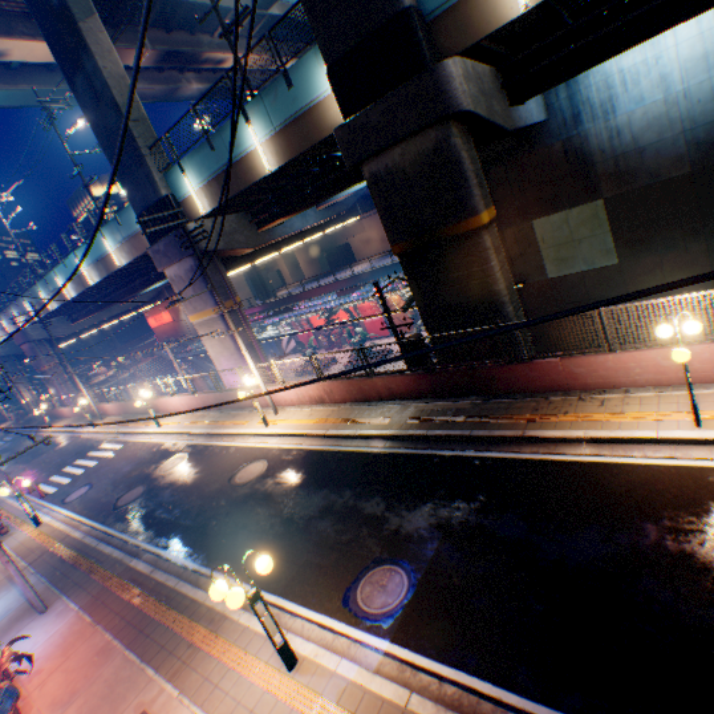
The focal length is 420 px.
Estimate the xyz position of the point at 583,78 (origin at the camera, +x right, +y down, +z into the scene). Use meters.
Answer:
(9.11, -11.29, 16.97)

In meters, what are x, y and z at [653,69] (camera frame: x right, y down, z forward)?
(11.08, -10.81, 15.81)

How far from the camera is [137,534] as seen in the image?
47.0 ft

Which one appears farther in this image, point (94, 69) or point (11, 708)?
point (94, 69)

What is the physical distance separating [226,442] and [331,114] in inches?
543

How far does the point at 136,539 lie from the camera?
553 inches

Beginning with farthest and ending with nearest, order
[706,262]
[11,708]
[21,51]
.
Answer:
1. [21,51]
2. [706,262]
3. [11,708]

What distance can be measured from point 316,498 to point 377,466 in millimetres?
1948

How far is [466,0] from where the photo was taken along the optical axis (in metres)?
10.6

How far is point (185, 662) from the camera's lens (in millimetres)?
8478

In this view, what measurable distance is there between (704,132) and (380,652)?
2027cm

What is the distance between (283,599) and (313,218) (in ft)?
73.1

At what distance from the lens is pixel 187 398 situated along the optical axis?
24199 mm

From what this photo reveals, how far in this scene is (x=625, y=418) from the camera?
9.98 meters

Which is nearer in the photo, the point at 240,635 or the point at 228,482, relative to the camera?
the point at 240,635

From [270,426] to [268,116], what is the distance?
12.2 metres

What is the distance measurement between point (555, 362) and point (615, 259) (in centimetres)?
1121

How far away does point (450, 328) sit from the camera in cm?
1471

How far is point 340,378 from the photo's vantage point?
646 inches

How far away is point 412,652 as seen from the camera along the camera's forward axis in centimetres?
723

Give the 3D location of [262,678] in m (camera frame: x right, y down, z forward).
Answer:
(-1.66, 5.51, 7.55)

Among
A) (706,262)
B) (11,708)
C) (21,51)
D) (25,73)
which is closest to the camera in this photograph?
(11,708)
